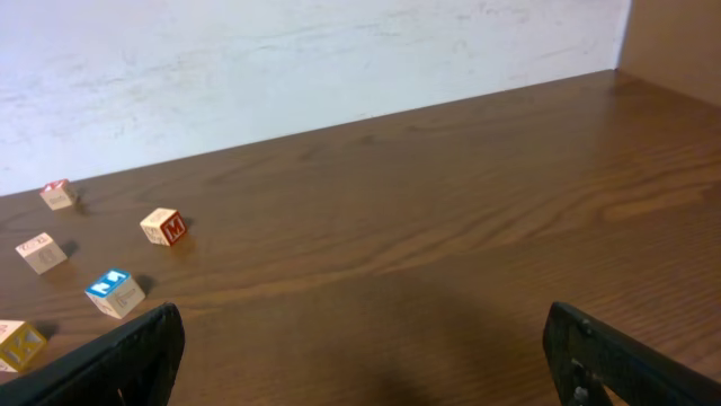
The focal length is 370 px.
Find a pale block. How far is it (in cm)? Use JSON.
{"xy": [116, 294], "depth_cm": 32.3}
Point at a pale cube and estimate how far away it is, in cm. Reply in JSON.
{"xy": [163, 227], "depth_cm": 40.0}
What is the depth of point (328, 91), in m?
0.581
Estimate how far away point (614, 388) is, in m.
0.070
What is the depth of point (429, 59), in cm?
57.9
